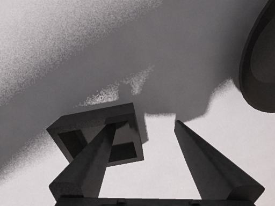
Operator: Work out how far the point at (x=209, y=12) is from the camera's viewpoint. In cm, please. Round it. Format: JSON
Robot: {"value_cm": 9}
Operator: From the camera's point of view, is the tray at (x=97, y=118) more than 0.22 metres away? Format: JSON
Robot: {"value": false}
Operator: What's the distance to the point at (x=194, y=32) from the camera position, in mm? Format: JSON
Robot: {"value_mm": 101}
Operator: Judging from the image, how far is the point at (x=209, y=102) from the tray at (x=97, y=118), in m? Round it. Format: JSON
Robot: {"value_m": 0.14}
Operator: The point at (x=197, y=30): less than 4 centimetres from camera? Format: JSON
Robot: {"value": false}
